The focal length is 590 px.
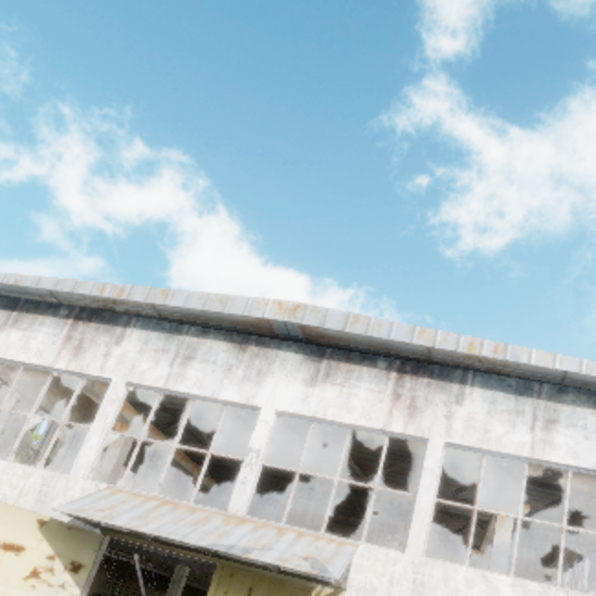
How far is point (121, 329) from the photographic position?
53.6 feet

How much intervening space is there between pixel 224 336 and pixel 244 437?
9457 mm

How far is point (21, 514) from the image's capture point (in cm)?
1212

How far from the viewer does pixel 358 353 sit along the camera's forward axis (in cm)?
1445

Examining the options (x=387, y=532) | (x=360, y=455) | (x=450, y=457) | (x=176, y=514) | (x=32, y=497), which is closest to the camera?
(x=176, y=514)

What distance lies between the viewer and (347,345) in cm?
1470

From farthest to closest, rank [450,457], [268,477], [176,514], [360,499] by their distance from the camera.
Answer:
1. [268,477]
2. [360,499]
3. [450,457]
4. [176,514]

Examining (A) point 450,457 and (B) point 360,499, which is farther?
(B) point 360,499

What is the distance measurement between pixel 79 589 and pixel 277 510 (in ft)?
77.1

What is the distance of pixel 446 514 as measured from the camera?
24.9 metres

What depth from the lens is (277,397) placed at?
46.6 ft

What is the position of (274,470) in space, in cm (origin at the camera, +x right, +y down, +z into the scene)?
(-108, 832, 2701)

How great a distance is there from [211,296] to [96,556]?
6771 mm

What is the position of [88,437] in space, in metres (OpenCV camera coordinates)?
(-5.07, 3.56, 14.61)

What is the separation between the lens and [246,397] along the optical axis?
14372 mm

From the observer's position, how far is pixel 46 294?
17080mm

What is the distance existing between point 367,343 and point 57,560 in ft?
27.5

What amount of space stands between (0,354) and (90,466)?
4.48 m

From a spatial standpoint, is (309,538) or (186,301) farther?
(186,301)

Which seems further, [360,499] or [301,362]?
[360,499]

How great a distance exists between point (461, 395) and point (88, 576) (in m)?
9.32

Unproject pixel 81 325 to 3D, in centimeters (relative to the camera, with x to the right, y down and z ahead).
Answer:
(-578, 94, 1667)

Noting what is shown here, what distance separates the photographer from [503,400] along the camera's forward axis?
42.5 feet
